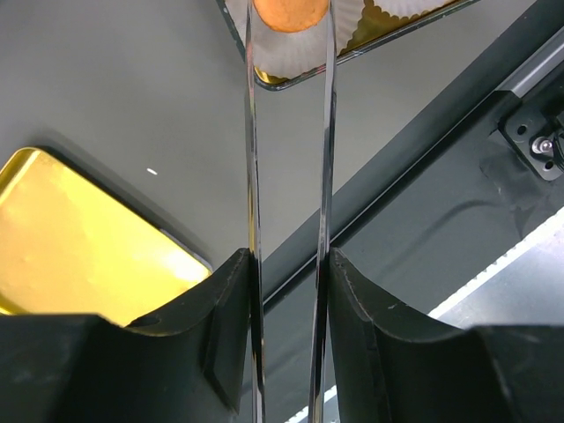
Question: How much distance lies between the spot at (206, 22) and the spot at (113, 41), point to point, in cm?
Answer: 6.4 cm

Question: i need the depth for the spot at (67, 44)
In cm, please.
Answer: 22.7 cm

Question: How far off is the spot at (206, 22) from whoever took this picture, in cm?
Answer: 22.6 cm

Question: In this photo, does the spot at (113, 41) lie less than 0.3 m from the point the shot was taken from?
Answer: Yes

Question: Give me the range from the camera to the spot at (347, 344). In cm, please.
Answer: 9.2 cm

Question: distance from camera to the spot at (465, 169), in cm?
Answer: 27.5 cm

